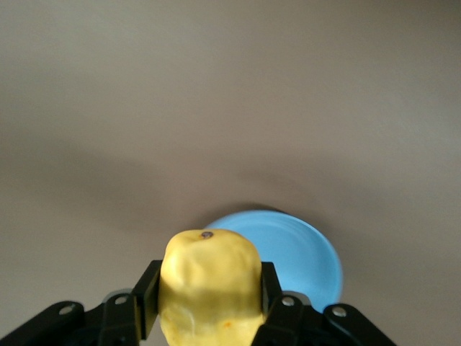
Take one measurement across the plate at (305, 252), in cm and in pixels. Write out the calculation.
Real span ≈ 16.2 cm
Edge pixels: (242, 211), (341, 294)
Span in pixels = sqrt((341 - 242)^2 + (294 - 211)^2) = 129 px
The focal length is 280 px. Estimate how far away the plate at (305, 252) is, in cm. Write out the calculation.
Distance from the camera = focal length * real span / span in pixels = 280 * 16.2 / 129 = 35.2 cm
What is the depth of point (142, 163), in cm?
32.2
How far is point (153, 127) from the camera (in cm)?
31.1
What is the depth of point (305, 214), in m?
0.339
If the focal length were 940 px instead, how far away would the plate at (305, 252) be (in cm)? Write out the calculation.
Distance from the camera = focal length * real span / span in pixels = 940 * 16.2 / 129 = 118.0 cm
